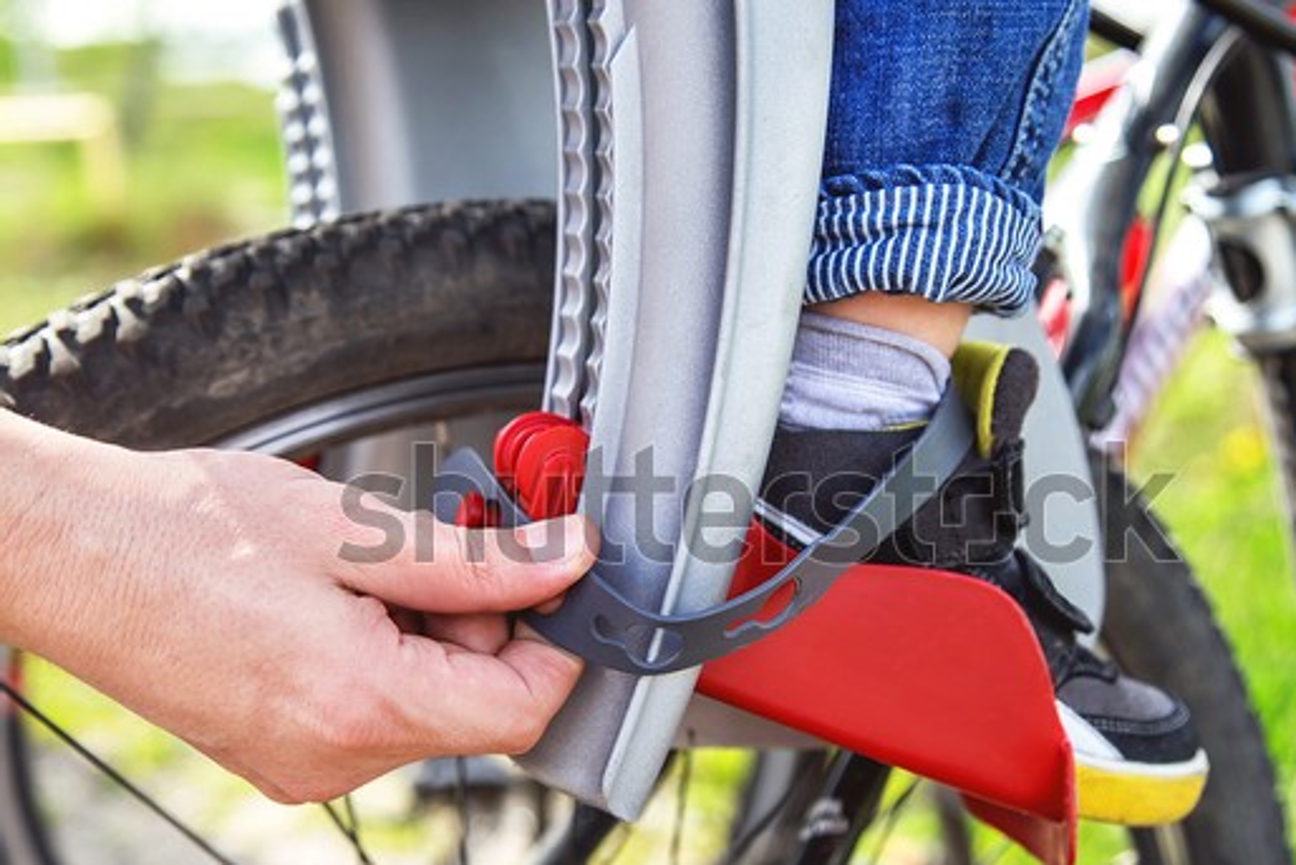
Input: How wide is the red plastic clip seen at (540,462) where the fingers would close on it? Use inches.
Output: 1.0
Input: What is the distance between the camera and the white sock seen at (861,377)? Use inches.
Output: 30.2
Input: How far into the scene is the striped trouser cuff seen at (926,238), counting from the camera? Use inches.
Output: 28.9
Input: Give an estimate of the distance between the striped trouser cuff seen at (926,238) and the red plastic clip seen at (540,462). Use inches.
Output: 4.9
